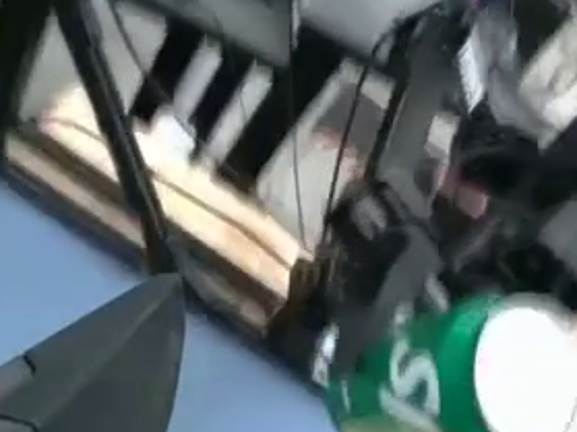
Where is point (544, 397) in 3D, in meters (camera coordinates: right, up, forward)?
(0.098, -0.069, 0.250)

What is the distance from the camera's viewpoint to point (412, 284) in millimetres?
323

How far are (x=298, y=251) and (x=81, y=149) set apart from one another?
26.9 centimetres

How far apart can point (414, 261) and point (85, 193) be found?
46.5cm

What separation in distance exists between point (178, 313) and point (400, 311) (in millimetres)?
235

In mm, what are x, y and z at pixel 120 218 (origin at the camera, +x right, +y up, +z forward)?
(-170, -2, 705)

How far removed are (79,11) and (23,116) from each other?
0.181 metres

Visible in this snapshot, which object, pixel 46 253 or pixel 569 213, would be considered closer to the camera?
pixel 569 213

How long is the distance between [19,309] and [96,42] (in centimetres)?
24.2

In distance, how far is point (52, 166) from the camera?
2.311 ft

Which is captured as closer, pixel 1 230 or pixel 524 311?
pixel 524 311

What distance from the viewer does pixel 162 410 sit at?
96 millimetres

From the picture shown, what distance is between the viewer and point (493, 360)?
0.251 meters

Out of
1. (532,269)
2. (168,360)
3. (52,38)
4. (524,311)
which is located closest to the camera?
(168,360)

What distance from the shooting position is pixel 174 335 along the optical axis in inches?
3.95

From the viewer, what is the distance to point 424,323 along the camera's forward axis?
0.294 meters

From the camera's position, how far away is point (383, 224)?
0.355m

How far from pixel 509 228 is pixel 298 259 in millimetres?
431

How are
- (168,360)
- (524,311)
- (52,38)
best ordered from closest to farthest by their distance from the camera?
(168,360) → (524,311) → (52,38)

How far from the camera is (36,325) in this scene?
0.602 metres

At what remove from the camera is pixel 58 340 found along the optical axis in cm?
8.2

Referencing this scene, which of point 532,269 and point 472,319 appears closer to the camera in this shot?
point 472,319

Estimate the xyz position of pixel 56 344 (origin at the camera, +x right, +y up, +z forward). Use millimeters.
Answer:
(-27, -15, 81)
